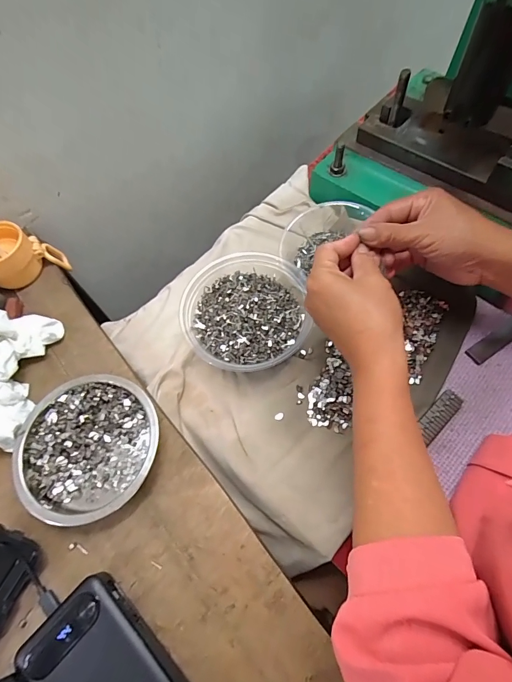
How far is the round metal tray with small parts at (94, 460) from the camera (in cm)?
31.1
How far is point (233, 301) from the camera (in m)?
0.355
